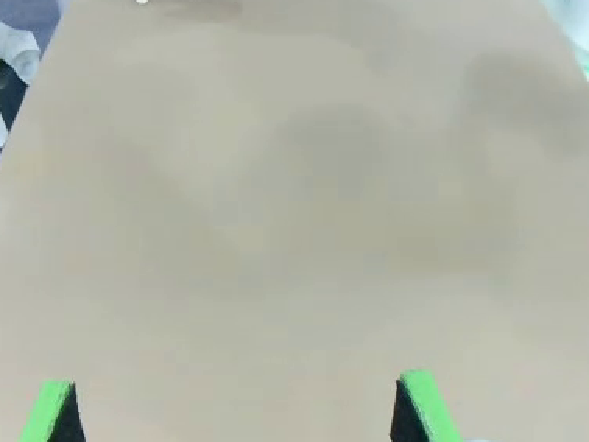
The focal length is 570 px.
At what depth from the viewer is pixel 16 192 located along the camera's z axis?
17.39 inches

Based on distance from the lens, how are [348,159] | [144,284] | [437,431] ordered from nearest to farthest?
[437,431]
[144,284]
[348,159]

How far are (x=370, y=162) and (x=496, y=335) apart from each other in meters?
0.177

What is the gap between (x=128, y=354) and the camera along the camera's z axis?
1.183 feet

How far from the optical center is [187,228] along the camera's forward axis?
0.424 m

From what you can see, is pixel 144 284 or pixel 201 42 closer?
pixel 144 284

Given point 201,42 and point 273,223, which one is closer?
point 273,223

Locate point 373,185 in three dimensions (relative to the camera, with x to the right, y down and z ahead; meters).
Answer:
(0.064, -0.028, 0.455)

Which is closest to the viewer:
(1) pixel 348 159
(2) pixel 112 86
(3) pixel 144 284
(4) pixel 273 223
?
(3) pixel 144 284

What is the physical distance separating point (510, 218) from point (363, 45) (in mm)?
242

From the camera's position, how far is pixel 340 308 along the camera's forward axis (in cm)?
38.8

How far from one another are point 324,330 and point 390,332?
0.148 feet

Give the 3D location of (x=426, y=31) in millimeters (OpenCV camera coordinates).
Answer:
(147, -207, 589)

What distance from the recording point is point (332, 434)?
1.097ft

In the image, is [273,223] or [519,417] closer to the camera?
[519,417]

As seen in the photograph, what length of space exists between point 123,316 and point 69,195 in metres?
0.128

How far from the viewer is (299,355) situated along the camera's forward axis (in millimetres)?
366

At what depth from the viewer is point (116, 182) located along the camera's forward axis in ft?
1.472

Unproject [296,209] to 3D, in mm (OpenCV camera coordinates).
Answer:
(2, -9, 438)

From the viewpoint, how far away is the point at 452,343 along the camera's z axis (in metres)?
0.374

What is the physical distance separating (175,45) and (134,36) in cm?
5.2

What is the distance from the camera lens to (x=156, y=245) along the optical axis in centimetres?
41.4

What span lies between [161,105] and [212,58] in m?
0.082
